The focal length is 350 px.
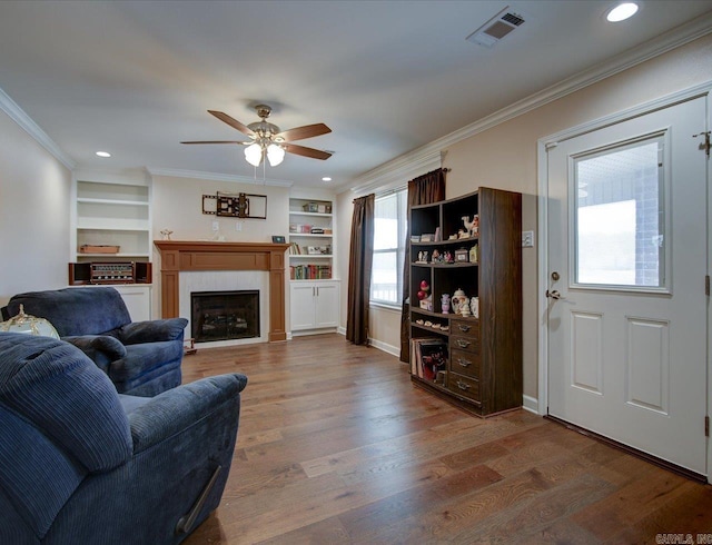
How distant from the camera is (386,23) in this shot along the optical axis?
1893 millimetres

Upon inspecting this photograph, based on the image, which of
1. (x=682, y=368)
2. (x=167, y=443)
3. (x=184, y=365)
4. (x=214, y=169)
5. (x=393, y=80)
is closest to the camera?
(x=167, y=443)

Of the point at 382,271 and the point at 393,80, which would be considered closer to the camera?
the point at 393,80

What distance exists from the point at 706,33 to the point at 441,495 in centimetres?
282

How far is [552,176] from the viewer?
261cm

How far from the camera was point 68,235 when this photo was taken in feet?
14.6

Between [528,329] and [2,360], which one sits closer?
[2,360]

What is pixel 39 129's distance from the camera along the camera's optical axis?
3.31 meters

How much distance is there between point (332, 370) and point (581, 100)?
3.25m

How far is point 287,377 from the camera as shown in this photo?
3586mm

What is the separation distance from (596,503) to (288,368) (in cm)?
294

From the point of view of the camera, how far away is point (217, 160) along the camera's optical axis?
4.34 metres

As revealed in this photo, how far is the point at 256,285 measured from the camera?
17.4 ft

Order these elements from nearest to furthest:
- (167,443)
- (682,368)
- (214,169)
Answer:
(167,443) < (682,368) < (214,169)

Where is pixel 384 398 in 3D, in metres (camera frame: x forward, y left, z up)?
(3.01, -0.25, -1.10)

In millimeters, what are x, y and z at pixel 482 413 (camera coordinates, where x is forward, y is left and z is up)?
(2641, -965, -1076)

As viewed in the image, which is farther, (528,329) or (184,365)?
(184,365)

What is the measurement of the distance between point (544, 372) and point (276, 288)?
12.6 feet

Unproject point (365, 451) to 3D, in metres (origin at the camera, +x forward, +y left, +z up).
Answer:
(2.17, -0.06, -1.12)

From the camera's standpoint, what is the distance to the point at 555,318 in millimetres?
2605

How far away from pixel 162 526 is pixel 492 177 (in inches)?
126

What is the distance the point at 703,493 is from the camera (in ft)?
5.76

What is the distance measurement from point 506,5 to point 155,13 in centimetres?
182
